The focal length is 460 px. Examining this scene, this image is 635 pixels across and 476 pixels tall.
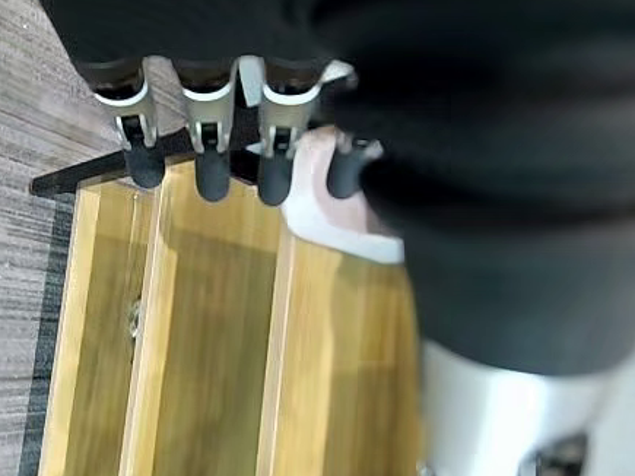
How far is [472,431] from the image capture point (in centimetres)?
6.8

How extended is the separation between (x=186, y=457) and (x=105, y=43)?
0.460 m

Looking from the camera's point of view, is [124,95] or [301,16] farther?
[124,95]

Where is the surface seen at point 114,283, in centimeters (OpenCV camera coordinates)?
(-26.0, 5.9, 55.4)

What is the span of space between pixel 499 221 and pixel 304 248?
0.992 ft

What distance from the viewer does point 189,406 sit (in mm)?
448

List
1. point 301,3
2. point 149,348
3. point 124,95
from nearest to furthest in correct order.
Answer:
point 301,3
point 124,95
point 149,348

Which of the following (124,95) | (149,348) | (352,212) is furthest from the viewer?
(149,348)

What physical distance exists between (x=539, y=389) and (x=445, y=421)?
1.7 centimetres

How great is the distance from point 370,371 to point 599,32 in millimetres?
421

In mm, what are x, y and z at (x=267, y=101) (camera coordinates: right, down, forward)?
(-14, -37, 126)

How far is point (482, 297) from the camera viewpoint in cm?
6.1

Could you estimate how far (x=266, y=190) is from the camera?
168 mm

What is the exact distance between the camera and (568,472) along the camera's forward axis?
0.084 m

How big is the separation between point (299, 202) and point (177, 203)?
176mm

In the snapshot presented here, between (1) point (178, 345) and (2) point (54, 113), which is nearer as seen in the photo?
(1) point (178, 345)

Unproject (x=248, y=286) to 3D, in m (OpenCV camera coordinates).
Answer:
(-0.077, 0.056, 0.500)

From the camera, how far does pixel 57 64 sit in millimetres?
614

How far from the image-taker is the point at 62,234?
608mm

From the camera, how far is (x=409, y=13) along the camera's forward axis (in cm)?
5.3

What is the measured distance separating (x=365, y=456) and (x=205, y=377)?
0.179 metres

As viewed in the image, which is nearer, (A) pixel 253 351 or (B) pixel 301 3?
(B) pixel 301 3

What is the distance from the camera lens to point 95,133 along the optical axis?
0.656 m
